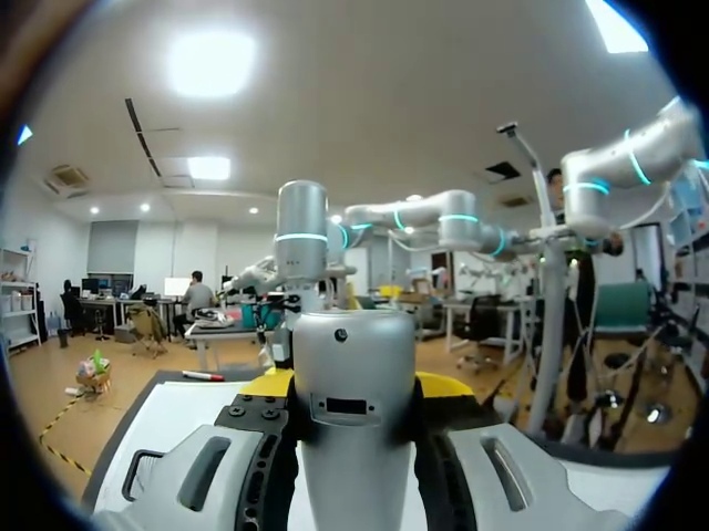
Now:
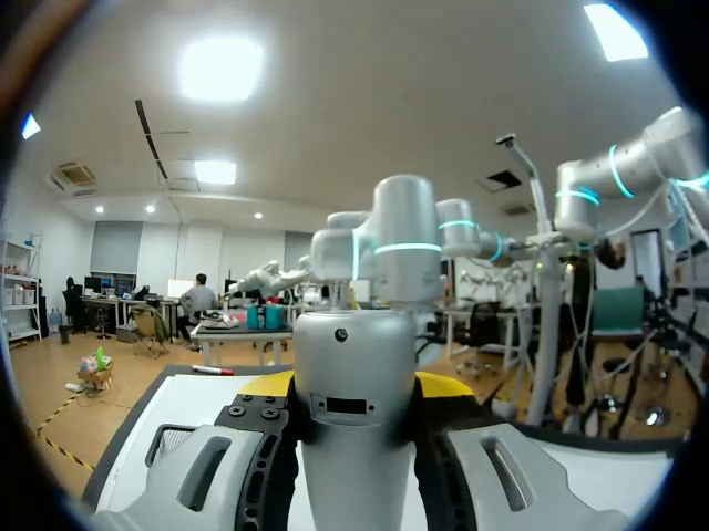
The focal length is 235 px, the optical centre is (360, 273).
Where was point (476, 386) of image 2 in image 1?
[477, 381]
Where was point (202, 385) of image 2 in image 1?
[191, 392]
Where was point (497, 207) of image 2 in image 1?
[496, 199]
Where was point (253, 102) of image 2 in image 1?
[245, 96]
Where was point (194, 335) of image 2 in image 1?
[188, 336]
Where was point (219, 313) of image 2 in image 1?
[214, 312]
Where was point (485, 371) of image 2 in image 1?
[486, 365]
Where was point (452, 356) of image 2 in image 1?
[452, 350]
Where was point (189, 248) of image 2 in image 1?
[185, 245]
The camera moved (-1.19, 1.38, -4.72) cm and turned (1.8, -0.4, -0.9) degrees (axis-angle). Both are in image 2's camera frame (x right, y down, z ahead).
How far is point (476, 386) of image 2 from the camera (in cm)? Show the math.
Match in image 1: (477, 381)
Lens distortion: too large to triangulate
Depth ~ 200.3 cm
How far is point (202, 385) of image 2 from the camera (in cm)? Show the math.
Match in image 1: (191, 392)
Lens distortion: too large to triangulate
Depth ~ 44.5 cm
